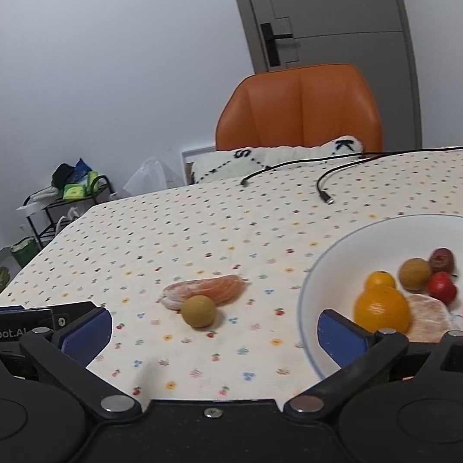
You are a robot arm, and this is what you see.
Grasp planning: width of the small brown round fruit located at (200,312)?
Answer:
approx. 2.7 cm
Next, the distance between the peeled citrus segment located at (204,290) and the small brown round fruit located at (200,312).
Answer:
approx. 2.5 cm
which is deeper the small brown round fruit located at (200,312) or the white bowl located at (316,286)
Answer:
the small brown round fruit
